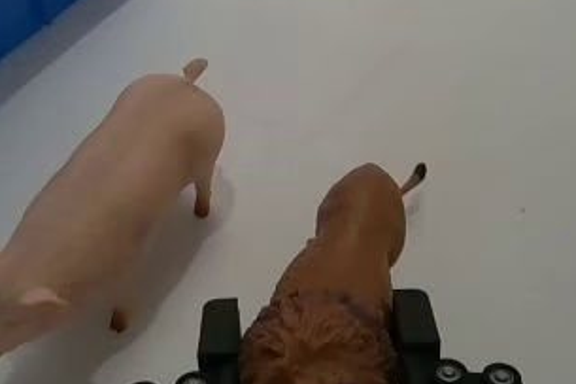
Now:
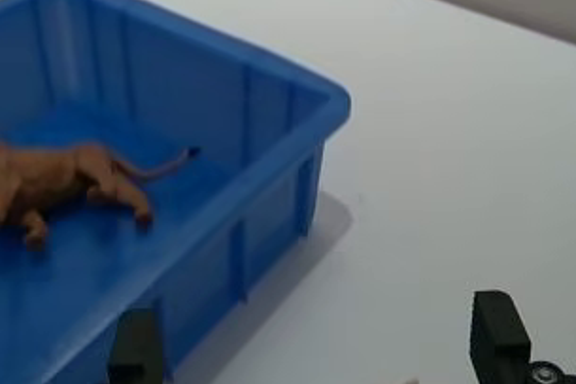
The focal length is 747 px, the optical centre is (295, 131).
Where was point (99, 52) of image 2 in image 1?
out of view
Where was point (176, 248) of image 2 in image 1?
out of view
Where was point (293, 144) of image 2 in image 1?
out of view
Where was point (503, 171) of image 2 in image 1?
out of view
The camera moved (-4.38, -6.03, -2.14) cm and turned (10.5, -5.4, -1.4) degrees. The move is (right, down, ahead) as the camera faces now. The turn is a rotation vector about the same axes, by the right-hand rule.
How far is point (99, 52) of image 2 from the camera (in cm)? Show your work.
Match in image 1: out of view, so can't triangulate
Estimated depth ≈ 38.5 cm
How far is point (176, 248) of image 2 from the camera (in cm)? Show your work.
Match in image 1: out of view, so can't triangulate
Estimated depth ≈ 23.9 cm
